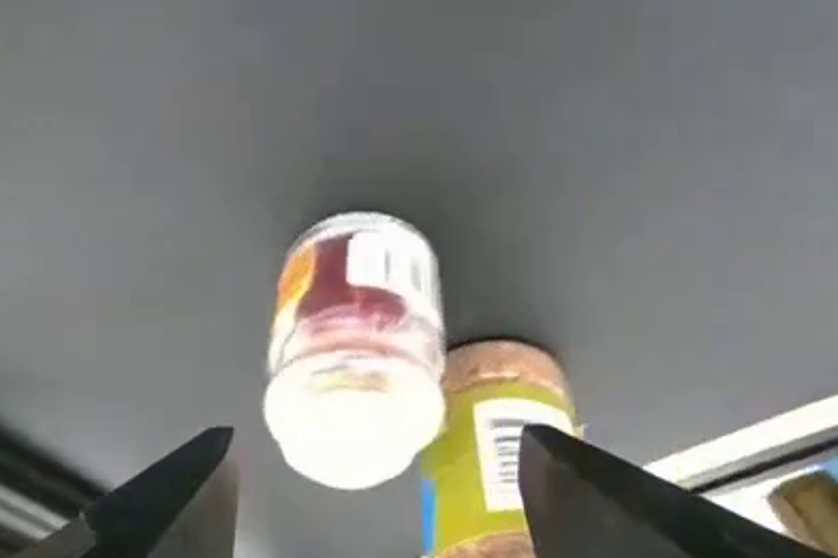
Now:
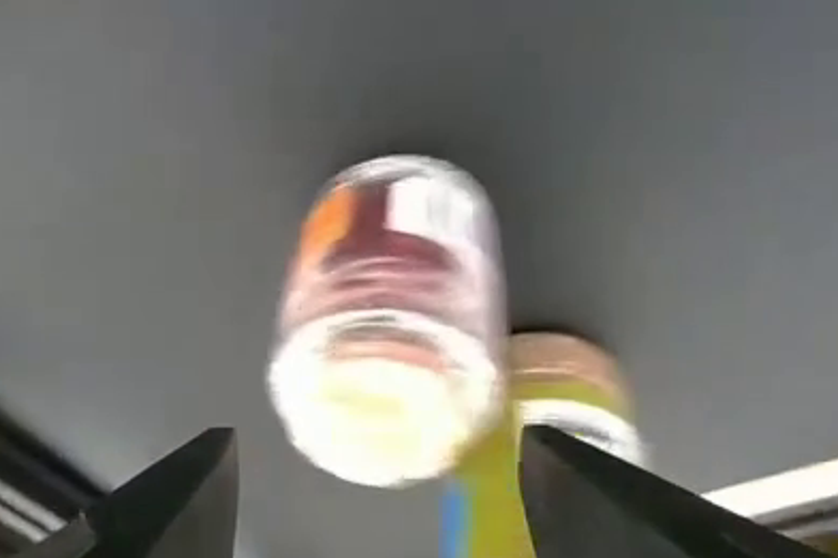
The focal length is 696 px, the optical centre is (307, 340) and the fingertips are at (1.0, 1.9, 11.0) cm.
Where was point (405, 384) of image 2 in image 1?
[374, 408]
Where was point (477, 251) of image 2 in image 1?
[422, 293]
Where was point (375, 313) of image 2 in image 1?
[340, 356]
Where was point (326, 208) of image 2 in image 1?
[295, 264]
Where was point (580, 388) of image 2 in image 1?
[526, 387]
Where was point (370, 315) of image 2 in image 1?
[336, 358]
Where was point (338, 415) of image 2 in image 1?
[323, 437]
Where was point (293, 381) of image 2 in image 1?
[281, 413]
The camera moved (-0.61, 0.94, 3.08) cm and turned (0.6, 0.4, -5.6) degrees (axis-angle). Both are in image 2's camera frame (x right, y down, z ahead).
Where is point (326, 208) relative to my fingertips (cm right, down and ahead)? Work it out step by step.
Same point in image 1: (295, 264)
Lens distortion: small
Without the rotation = (295, 264) rotated by (-0.6, -0.4, 5.6) degrees = (297, 270)
Parallax in y = 270 − 208 = 62 px
Pixels from centre = 270 − 340 = -70 px
Depth = (focal length × move down − pixels from centre × move ahead) / parallax = (696 × 0.94 − (-70) × 3.08) / 62 = (654.24 − (-215.6)) / 62 = 869.84 / 62 = 14.0 cm
Right of the camera = (x − centre x) × depth / focal length = (326 − 307) × 14.0 / 696 = 0.4 cm
Down from the camera = (y − centre y) × depth / focal length = (208 − 340) × 14.0 / 696 = -2.7 cm
Offset = (right, down, depth) − fingertips = (0.4, -2.7, 14.0) − (1.0, 1.9, 11.0) = (-0.6, -4.6, 3.0) cm
Would closing now pinch that exact spot? no
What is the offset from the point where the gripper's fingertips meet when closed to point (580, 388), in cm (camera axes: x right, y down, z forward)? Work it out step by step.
Same point in image 1: (526, 387)
Lens distortion: small
Without the rotation = (526, 387) rotated by (-0.6, -0.4, 5.6) degrees = (515, 415)
Parallax in x = 515 − 580 = -65 px
Pixels from centre = 515 − 307 = 208 px
Depth = (focal length × move right − pixels from centre × move ahead) / parallax = (696 × (-0.61) − 208 × 3.08) / (-65) = (-424.56 − 640.64) / (-65) = -1065.2 / (-65) = 16.4 cm
Right of the camera = (x − centre x) × depth / focal length = (580 − 307) × 16.4 / 696 = 6.4 cm
Down from the camera = (y − centre y) × depth / focal length = (388 − 340) × 16.4 / 696 = 1.1 cm
Offset = (right, down, depth) − fingertips = (6.4, 1.1, 16.4) − (1.0, 1.9, 11.0) = (5.4, -0.8, 5.4) cm
Would closing now pinch that exact spot? no
